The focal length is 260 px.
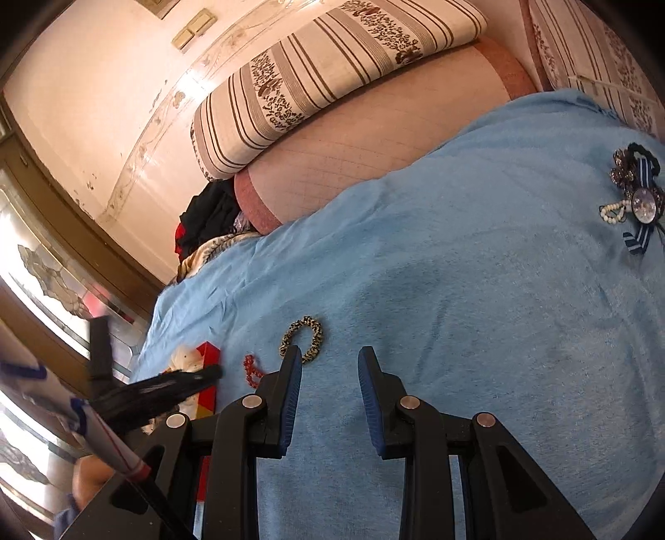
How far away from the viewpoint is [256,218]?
0.634 m

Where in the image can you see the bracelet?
(251,369)

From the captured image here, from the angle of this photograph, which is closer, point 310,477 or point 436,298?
point 310,477

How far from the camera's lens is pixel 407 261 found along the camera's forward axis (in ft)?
0.892

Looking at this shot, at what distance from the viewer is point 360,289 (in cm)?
28.8

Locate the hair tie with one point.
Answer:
(305, 337)

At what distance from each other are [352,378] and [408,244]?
0.166 metres

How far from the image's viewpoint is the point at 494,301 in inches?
7.35

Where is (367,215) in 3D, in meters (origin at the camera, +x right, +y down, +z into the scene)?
(0.061, -0.110, 0.382)

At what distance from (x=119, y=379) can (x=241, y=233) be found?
939 mm

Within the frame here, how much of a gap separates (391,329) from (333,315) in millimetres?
79

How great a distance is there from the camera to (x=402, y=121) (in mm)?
414

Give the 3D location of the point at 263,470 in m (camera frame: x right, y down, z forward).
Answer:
(-0.066, 0.187, 0.205)

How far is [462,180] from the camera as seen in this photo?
0.300 m

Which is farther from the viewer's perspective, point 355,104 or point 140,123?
point 140,123

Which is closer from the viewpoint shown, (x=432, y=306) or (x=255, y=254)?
(x=432, y=306)

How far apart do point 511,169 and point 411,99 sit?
26.5 cm

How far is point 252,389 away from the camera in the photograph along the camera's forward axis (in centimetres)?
29.8

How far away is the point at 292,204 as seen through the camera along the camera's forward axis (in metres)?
0.575
